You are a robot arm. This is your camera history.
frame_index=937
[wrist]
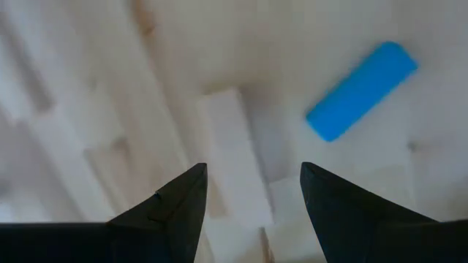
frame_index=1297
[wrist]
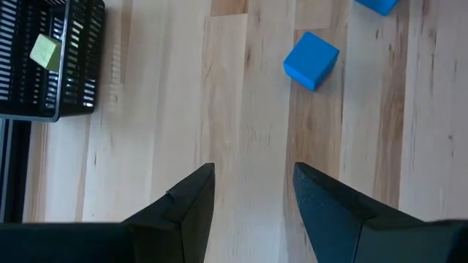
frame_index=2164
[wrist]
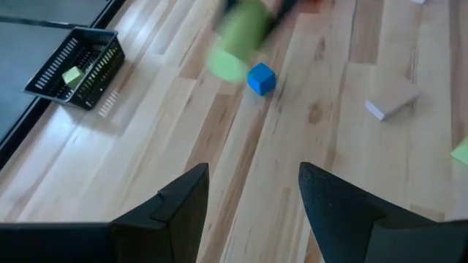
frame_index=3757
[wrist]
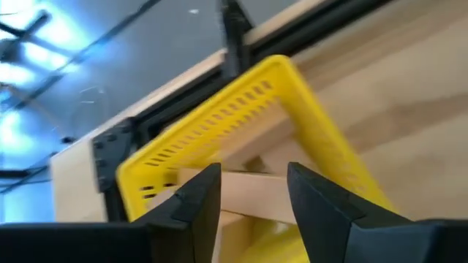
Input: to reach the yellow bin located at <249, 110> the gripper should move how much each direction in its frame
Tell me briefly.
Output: You'd move 0.000 meters left, 0.011 meters up and 0.077 meters forward.
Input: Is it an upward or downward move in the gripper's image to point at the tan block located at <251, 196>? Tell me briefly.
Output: Go down.
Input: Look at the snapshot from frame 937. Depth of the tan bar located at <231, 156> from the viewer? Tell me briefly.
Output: It's about 0.200 meters away.
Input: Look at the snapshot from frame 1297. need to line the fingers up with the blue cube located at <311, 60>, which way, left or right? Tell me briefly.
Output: Going by the photo, right.
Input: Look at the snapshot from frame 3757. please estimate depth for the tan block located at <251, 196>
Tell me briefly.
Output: Close to 0.155 meters.
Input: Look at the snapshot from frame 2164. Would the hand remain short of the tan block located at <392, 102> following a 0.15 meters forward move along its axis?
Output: Yes.
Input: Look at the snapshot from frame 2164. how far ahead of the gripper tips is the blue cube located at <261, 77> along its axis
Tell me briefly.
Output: That'd be 0.247 meters.
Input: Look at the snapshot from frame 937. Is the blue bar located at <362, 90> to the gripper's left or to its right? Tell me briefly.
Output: The blue bar located at <362, 90>? right.
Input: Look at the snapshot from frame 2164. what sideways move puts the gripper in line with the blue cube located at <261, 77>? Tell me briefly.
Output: I'd say 0.026 meters right.
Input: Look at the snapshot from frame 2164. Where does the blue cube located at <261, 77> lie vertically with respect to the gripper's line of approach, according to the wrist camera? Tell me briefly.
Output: 0.015 meters up in the wrist view.
